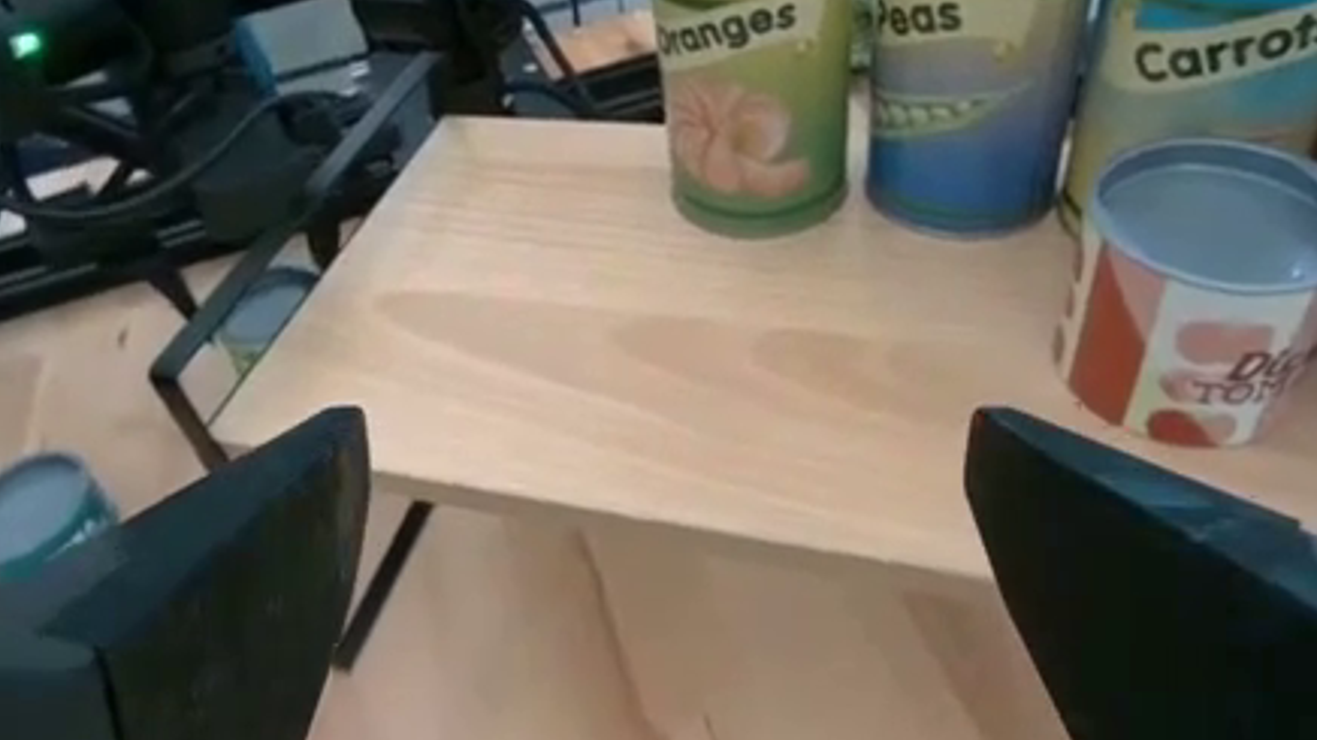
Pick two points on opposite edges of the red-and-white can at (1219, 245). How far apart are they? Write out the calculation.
Physical size ≈ 8.5 cm
Edges: (1156, 438), (1256, 137)
Size in pixels = √((1256 - 1156)² + (438 - 137)²) = 317 px
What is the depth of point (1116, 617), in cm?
8.2
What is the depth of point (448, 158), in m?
0.421
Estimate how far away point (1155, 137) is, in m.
0.284
